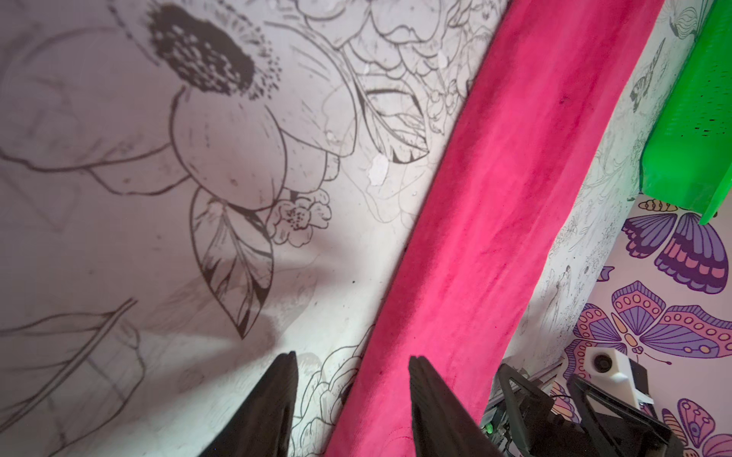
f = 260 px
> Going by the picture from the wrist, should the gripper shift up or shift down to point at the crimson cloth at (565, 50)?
up
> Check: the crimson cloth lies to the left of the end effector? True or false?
false
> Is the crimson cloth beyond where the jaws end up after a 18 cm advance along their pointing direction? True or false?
false
